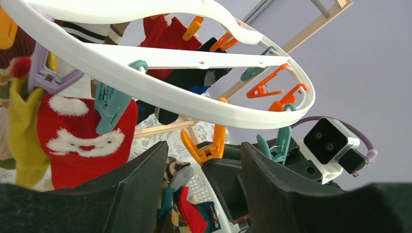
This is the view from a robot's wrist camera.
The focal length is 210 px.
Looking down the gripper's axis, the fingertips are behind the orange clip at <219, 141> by 2.0 cm.
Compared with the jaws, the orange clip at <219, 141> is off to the right.
